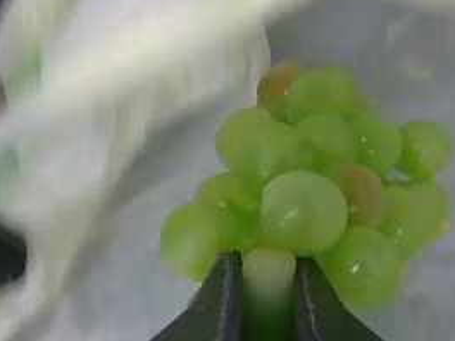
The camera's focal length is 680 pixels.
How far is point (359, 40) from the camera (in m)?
0.285
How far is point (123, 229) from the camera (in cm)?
28.5
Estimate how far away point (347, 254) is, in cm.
14.9
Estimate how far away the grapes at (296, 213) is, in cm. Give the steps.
Real size ≈ 1.9 cm
Edge pixels: (261, 213), (347, 213)
Size in the image = 347 - 261 = 86 px
Depth = focal length · real size / size in the image = 680 · 1.9 / 86 = 15.0 cm
